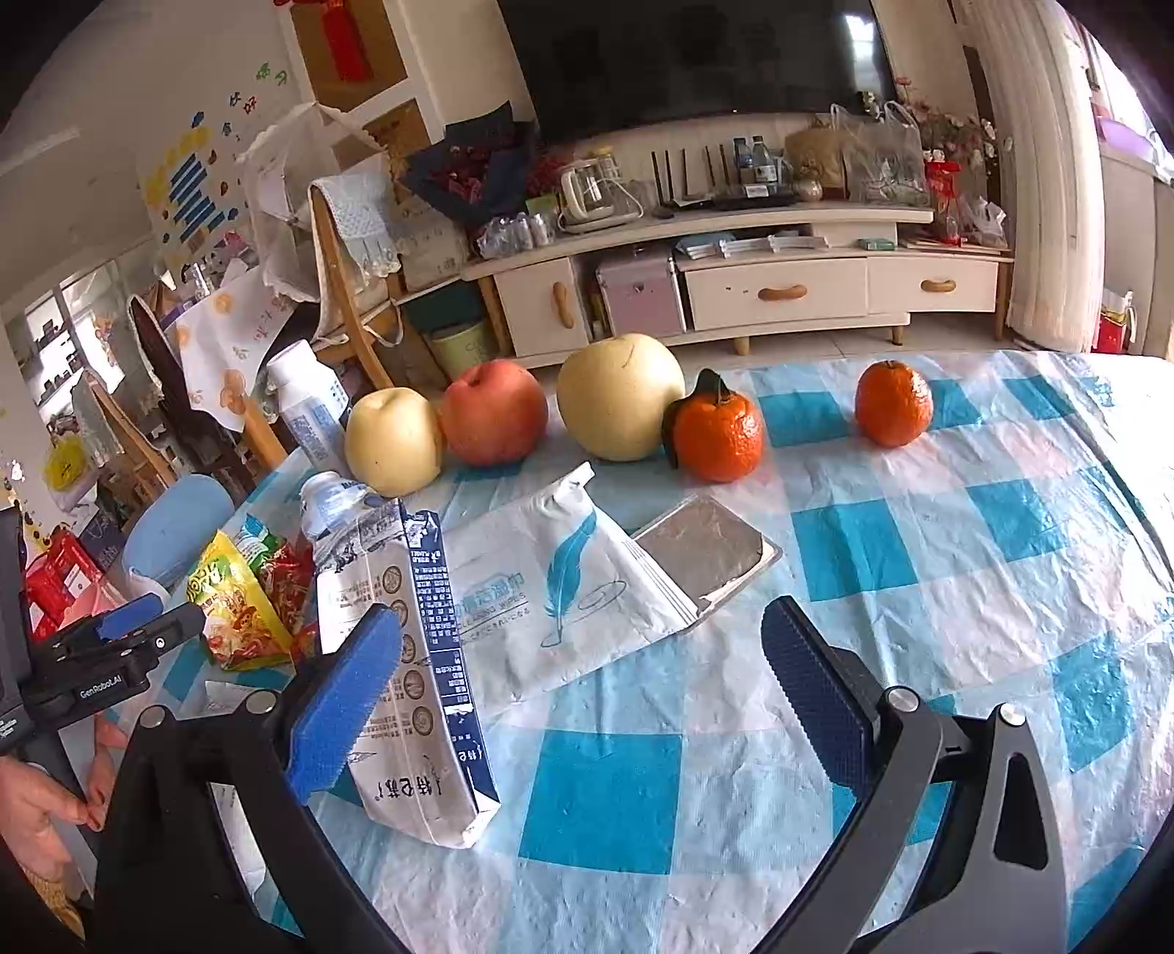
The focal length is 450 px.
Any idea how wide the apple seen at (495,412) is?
Best guess: 0.075 m.
